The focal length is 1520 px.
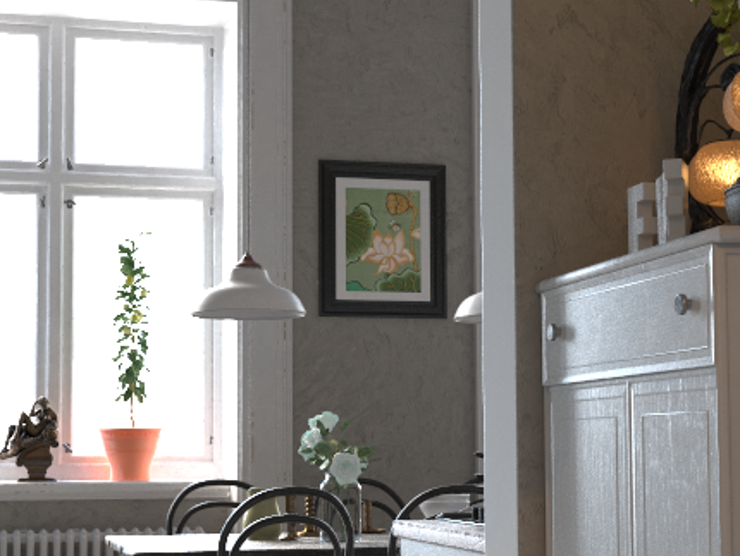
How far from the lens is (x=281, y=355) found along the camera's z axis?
231 inches

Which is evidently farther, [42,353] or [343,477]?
[42,353]

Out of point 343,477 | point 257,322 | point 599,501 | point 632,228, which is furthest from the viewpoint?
point 257,322

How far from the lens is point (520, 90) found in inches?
102

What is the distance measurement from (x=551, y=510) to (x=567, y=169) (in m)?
0.58

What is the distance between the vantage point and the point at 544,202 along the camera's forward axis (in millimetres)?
2587

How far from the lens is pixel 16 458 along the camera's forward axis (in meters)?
5.81

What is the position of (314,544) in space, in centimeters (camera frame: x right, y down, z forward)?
(-17, 82, 467)

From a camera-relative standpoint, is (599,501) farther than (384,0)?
No

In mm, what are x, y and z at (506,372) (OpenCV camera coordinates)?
(233, 161, 2589)

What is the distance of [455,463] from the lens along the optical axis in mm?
6008

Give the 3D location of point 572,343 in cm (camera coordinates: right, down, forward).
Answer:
(32, 10, 241)

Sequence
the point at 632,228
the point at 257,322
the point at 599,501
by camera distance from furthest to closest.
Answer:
the point at 257,322
the point at 632,228
the point at 599,501

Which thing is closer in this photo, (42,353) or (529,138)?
(529,138)

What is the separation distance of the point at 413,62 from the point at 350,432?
1.50 metres

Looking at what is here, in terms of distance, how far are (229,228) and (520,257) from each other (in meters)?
3.60

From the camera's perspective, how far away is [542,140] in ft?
8.53

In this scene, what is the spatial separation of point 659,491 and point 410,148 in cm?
410

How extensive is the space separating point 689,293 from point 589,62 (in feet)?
2.41

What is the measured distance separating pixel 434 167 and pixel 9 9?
1.79m

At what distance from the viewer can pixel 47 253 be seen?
6080 mm

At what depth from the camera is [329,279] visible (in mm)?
5947

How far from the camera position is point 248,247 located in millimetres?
5878
